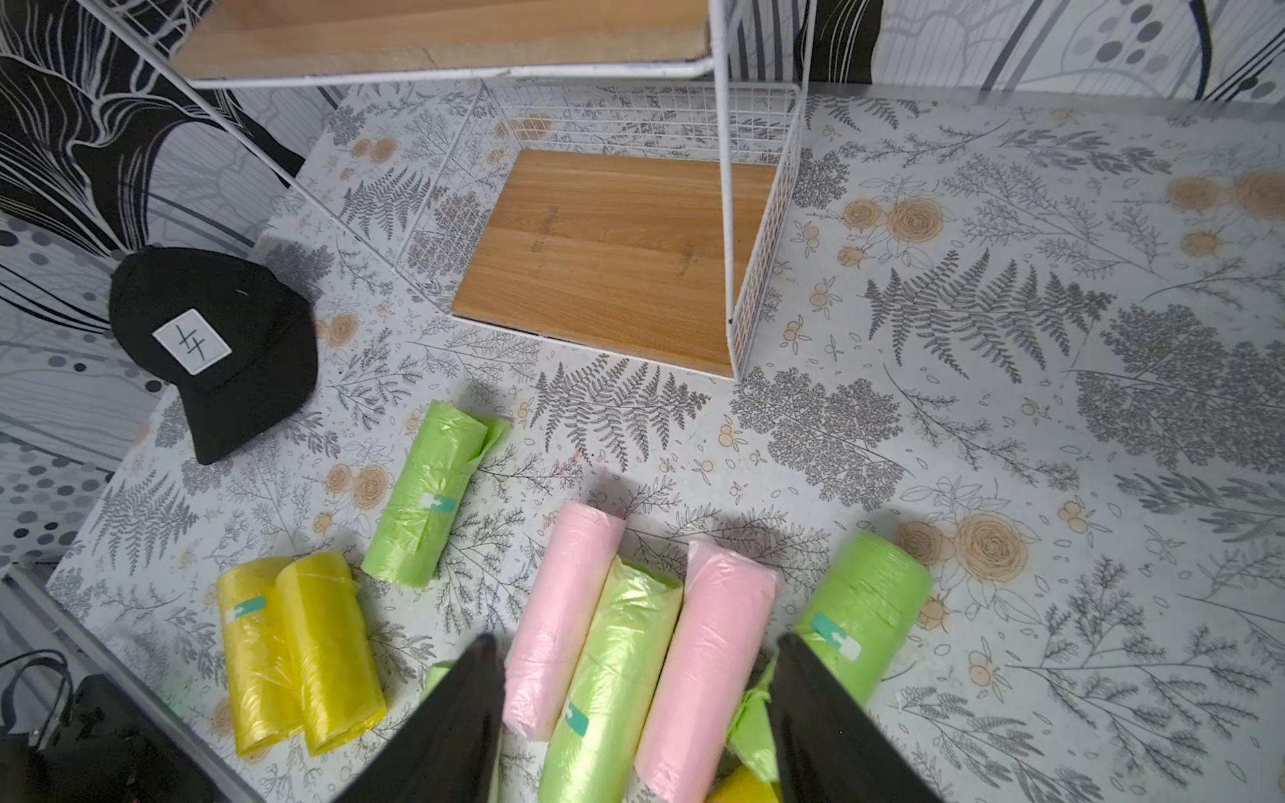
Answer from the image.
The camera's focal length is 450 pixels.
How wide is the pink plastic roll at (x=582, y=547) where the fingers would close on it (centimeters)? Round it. 4 cm
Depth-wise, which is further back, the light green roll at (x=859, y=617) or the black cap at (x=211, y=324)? the black cap
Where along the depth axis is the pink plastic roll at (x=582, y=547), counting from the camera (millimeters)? 313 mm
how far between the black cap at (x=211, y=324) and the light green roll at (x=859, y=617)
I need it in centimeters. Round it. 62 cm
